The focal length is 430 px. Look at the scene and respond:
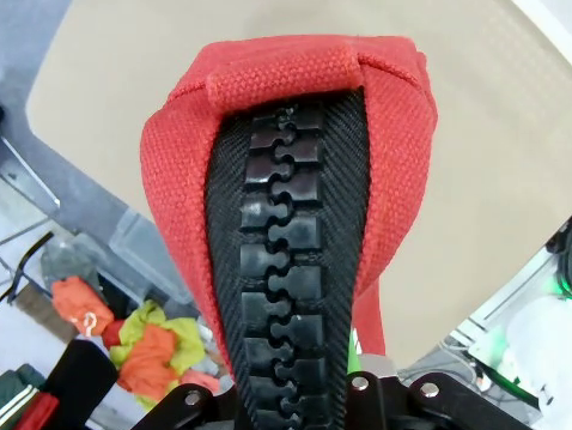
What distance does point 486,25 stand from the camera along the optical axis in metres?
0.367

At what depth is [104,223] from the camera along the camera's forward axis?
1589mm

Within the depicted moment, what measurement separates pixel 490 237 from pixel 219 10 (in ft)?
1.257

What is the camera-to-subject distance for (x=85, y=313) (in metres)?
1.505

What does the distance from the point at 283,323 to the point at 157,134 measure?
4.8cm

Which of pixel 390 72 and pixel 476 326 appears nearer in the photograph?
pixel 390 72

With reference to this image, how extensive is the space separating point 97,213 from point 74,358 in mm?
558

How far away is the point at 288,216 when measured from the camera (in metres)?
0.069

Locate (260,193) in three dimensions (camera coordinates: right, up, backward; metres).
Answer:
(-0.004, 0.004, -0.071)

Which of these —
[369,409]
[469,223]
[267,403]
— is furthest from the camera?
[469,223]

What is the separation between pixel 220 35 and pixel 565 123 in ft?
1.233

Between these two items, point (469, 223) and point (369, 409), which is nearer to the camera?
point (369, 409)

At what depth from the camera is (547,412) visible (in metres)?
0.500

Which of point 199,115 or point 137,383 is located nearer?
point 199,115

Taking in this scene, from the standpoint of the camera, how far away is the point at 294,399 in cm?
7.2

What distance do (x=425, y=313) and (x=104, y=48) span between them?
1.592 feet

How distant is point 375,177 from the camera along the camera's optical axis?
76 millimetres

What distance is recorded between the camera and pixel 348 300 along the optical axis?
7.1 cm

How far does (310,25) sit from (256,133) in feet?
1.155

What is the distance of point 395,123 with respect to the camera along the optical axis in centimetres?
8.0

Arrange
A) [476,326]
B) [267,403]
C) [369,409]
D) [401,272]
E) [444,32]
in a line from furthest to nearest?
[476,326] → [401,272] → [444,32] → [369,409] → [267,403]

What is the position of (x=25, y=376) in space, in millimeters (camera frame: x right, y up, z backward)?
(-741, -459, -1021)

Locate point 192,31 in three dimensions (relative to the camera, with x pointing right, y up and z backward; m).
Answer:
(-0.094, 0.182, -0.399)
